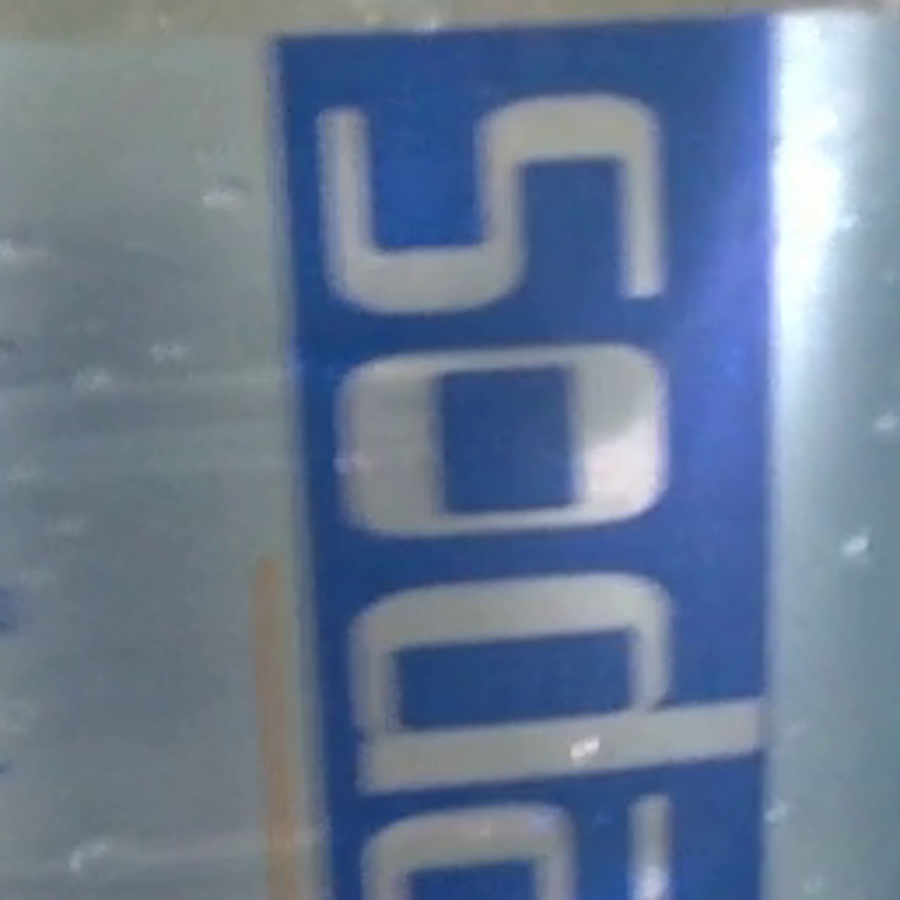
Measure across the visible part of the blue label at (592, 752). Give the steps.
True span: about 1.7 cm
Edges: (320, 752), (761, 752)
Span in pixels = 761 - 320 = 441 px
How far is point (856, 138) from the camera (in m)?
0.050
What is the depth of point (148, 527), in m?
0.048
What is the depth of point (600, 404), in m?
0.049
